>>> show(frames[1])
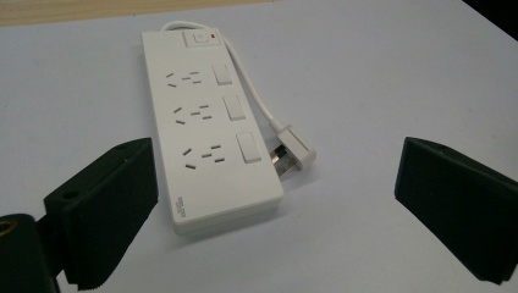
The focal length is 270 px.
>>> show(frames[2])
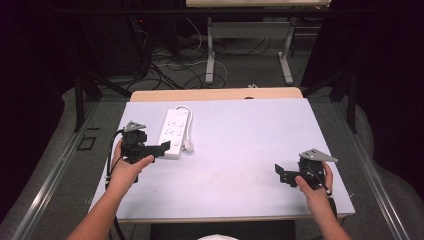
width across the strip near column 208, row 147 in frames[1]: 8.2 centimetres
